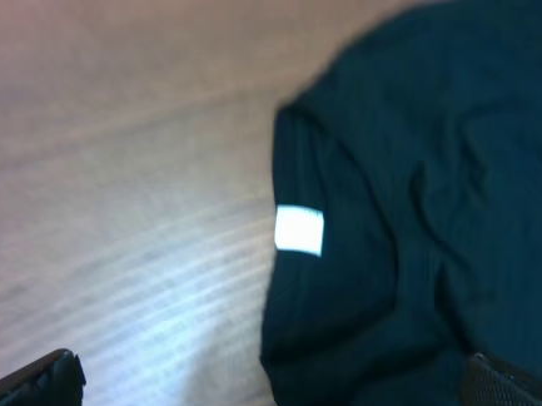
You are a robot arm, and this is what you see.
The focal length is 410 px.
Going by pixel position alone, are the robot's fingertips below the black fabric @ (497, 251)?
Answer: yes
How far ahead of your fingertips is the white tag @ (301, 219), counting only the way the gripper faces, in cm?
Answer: 18.4 centimeters
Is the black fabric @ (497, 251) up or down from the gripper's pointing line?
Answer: down
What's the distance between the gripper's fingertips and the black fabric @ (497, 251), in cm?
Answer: 24.7 centimeters
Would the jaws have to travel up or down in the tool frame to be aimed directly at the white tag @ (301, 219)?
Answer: down
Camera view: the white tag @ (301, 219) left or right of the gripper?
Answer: right
